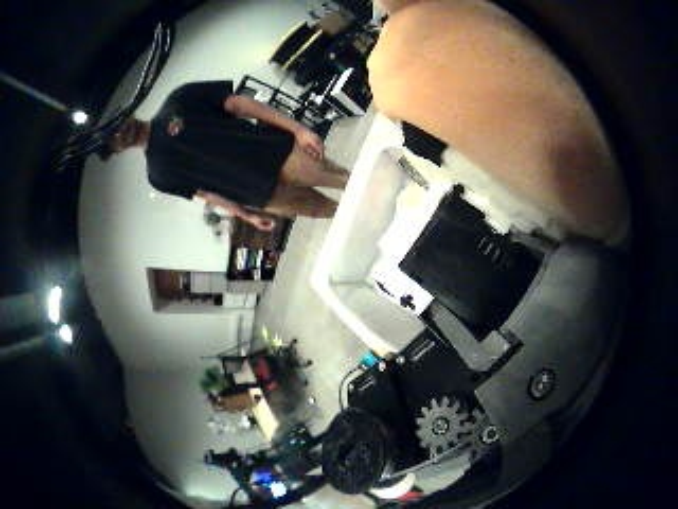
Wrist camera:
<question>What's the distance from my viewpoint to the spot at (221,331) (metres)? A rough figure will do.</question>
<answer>Depth: 2.67 m.</answer>
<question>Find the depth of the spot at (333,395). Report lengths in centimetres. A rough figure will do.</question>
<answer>I'd estimate 146 cm.</answer>
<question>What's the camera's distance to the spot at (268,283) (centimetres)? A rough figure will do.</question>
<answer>Looks like 287 cm.</answer>
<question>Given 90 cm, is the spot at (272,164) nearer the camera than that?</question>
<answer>yes</answer>
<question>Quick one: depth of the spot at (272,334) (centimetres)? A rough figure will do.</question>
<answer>About 263 cm.</answer>
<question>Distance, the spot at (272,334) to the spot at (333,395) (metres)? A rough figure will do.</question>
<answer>Around 1.67 m.</answer>
